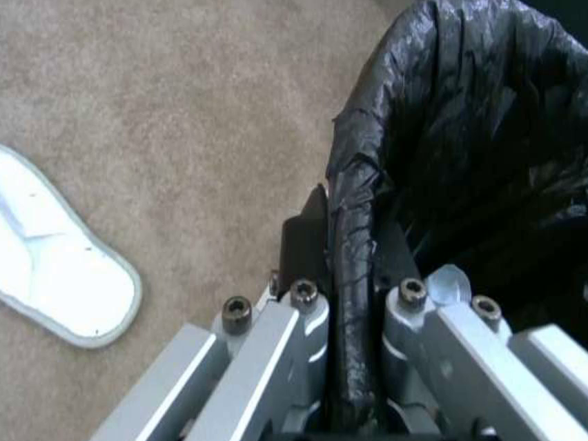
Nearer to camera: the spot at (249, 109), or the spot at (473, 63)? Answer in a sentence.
Comparing the spot at (249, 109) with the spot at (473, 63), the nearer to the camera is the spot at (473, 63).

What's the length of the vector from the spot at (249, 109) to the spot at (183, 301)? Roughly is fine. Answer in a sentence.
Measured in 3D, the distance from the spot at (249, 109) to the spot at (183, 301) is 26 cm.

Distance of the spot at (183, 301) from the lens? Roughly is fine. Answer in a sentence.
Measured from the camera, the spot at (183, 301) is 42 cm away.

